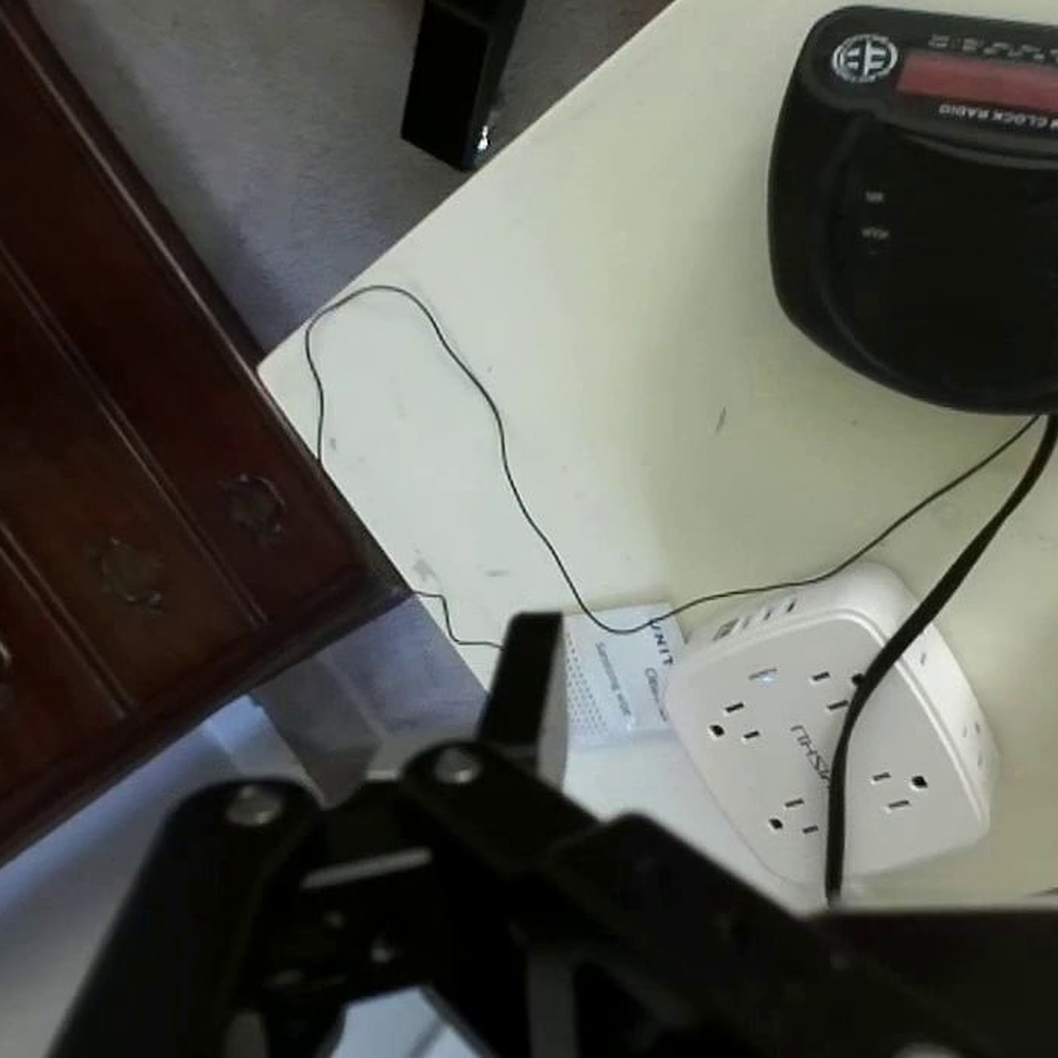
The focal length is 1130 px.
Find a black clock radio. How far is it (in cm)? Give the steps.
Location: (1010, 239)
Edges: (994, 413), (1038, 24)
Size in the image = √((1038 - 994)² + (413 - 24)²) = 391 px
Physical size ≈ 11.0 cm
Distance = focal length × physical size / size in the image = 1130 × 11.0 / 391 = 31.8 cm
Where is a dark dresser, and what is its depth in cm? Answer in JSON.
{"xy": [54, 563], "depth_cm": 116.7}
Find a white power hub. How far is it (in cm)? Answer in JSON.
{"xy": [773, 736], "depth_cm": 41.9}
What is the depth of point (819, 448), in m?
0.41
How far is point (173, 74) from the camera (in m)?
1.29
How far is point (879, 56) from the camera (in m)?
0.33
